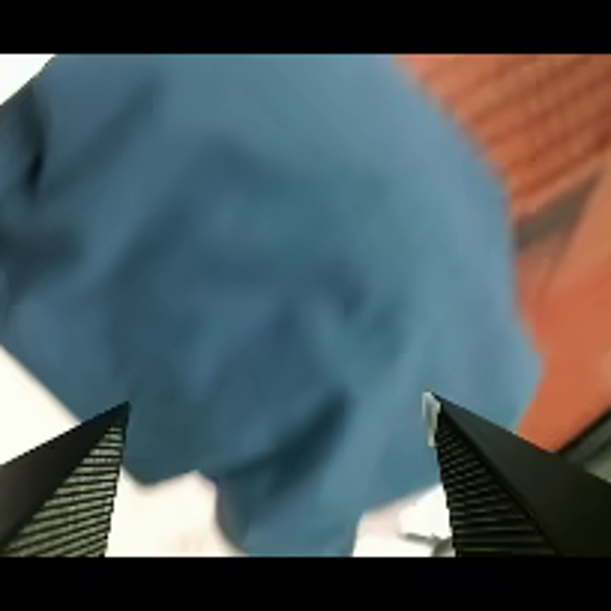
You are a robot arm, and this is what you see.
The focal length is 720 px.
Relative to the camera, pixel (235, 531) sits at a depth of 0.357 m.
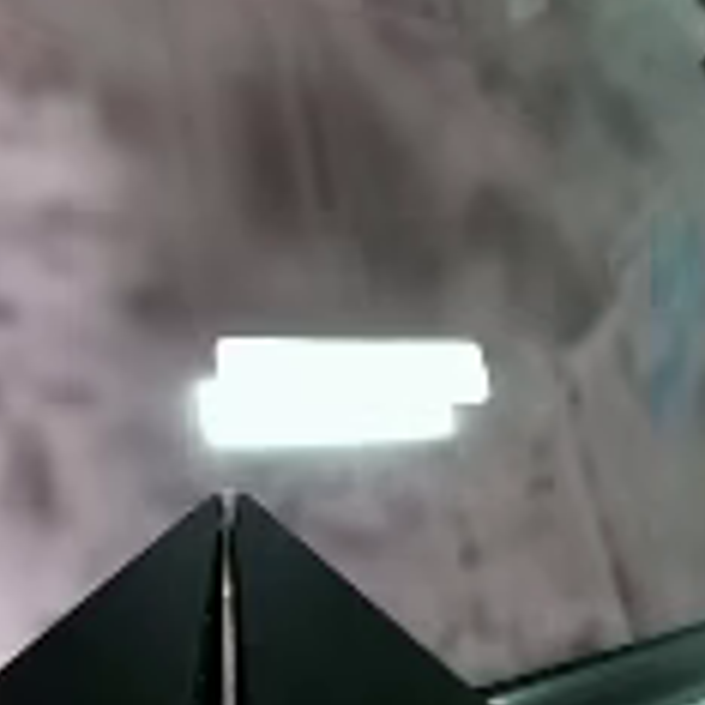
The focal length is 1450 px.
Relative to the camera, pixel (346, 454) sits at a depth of 0.473 m.
